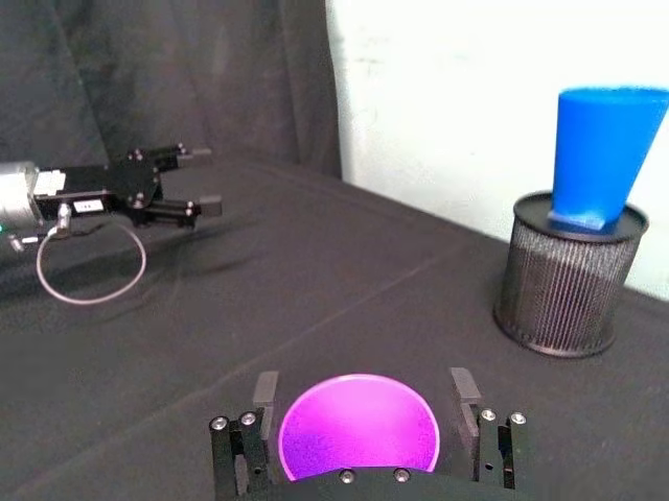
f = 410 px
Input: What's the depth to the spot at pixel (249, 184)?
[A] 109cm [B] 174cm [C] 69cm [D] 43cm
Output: C
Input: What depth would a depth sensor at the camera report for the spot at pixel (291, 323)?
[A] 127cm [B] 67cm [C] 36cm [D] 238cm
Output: C
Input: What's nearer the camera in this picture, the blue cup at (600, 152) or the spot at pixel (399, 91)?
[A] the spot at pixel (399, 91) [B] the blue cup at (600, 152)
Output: B
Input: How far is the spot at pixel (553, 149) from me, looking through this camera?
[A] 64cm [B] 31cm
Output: A
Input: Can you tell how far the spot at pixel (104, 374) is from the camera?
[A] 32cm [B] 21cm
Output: A
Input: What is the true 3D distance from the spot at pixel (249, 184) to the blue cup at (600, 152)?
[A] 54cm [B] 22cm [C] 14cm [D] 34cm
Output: A
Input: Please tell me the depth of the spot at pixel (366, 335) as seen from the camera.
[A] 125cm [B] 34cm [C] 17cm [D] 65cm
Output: B
